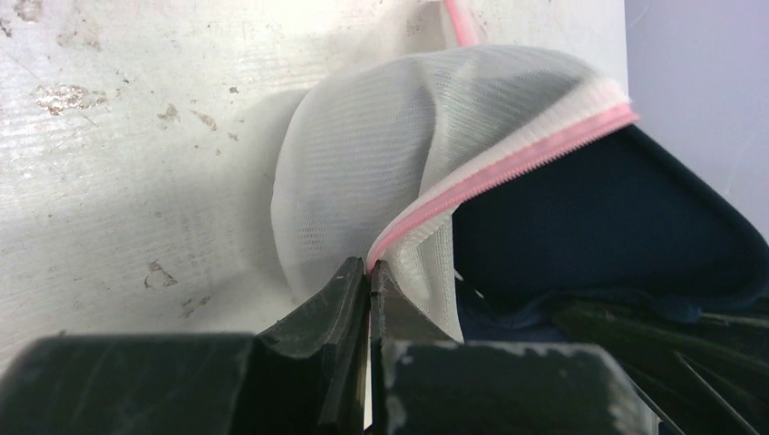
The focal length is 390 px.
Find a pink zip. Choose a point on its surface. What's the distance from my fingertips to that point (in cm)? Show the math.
Where the fingertips would meet: pixel (368, 267), depth ≈ 14.9 cm
Pink zip: pixel (578, 135), depth ≈ 11.2 cm
Forward = object depth - fingertip depth = 11.2 - 14.9 = -3.7 cm
Right of the fingertips ≈ 6.1 cm
Down from the fingertips ≈ -4.2 cm
Distance = sqrt(forward^2 + right^2 + down^2) = sqrt((-3.7)^2 + 6.1^2 + (-4.2)^2) = 8.3 cm
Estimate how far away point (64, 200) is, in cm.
15.1
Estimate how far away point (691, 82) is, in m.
0.540
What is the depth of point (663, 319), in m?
0.140
